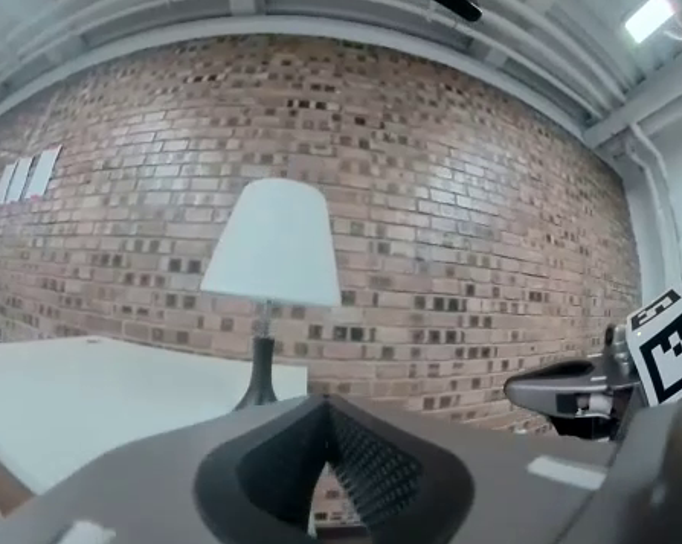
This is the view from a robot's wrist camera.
Seen from the camera, the surface at (322, 229) lies at a depth of 33.5cm.
The camera sees the surface at (334, 214) at a depth of 79.0cm.
The surface at (141, 241) sits 65.5cm from the camera.
The depth at the surface at (228, 249) is 27.2cm.
